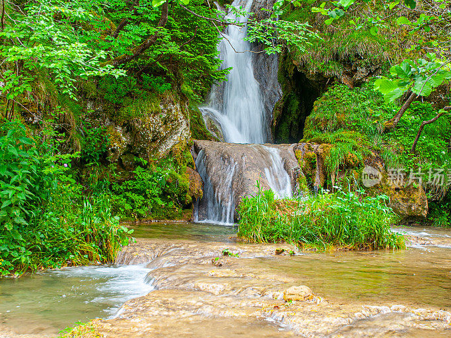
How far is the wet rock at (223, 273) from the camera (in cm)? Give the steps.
Endpoints: (205, 275), (240, 275)
Real size ≈ 36.4 cm
Size in the image = 240 - 205 = 35 px
Focal length ≈ 350 px
Depth = focal length · real size / size in the image = 350 · 36.4 / 35 = 364.0 cm
